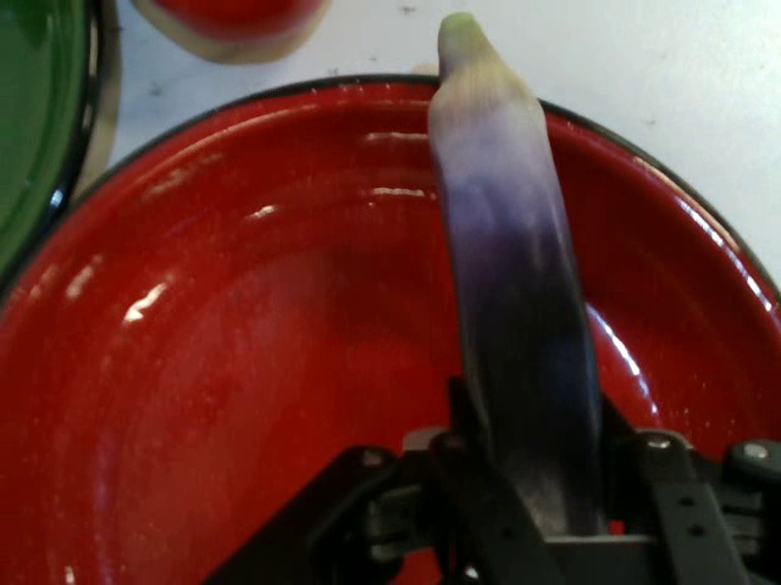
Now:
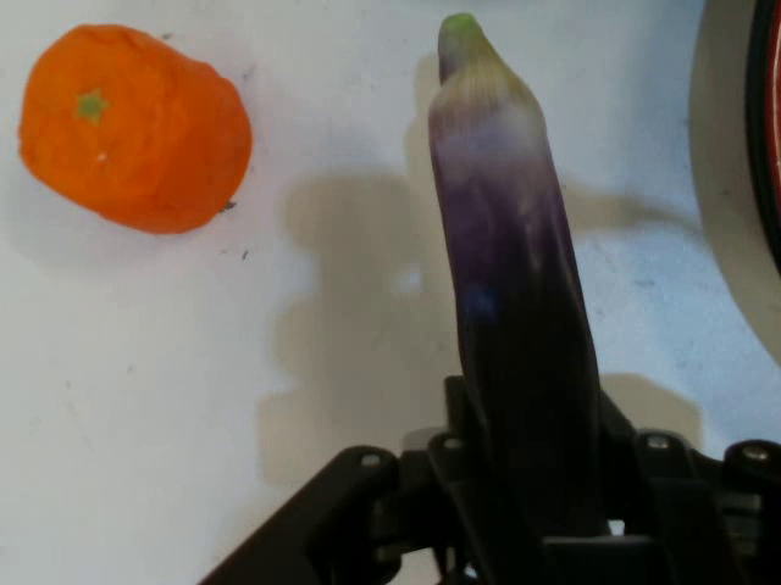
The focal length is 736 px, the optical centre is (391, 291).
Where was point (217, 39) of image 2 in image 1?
out of view
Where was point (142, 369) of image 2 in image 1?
out of view
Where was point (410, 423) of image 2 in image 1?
out of view
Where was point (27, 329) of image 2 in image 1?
out of view
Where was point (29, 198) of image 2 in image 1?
out of view
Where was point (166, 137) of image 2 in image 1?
out of view
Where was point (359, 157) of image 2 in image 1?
out of view
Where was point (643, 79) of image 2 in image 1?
out of view
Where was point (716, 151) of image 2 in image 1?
out of view
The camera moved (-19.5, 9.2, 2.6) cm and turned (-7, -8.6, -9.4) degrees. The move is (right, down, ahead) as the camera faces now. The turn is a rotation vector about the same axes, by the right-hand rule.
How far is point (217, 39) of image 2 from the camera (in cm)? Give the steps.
In image 1: out of view, so can't triangulate
Estimated depth ~ 25.6 cm
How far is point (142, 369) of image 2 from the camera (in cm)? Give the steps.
In image 1: out of view, so can't triangulate
Estimated depth ~ 26.0 cm
